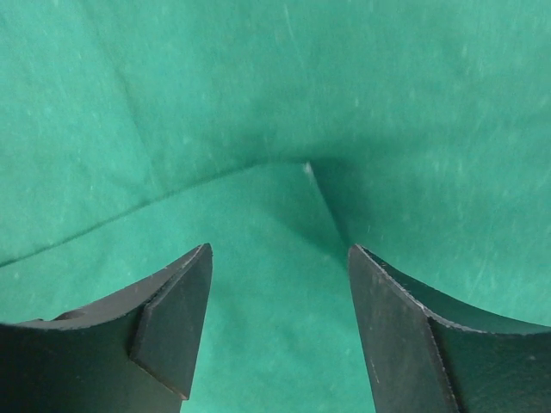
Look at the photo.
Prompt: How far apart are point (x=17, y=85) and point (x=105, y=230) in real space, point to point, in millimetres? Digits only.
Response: 92

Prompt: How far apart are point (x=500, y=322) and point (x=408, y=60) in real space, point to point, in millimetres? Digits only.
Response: 117

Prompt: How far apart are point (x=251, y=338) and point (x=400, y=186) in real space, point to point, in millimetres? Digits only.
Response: 133

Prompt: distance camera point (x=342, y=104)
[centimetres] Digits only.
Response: 15.6

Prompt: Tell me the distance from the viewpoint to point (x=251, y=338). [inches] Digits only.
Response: 8.6

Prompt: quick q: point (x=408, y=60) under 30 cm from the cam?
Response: yes

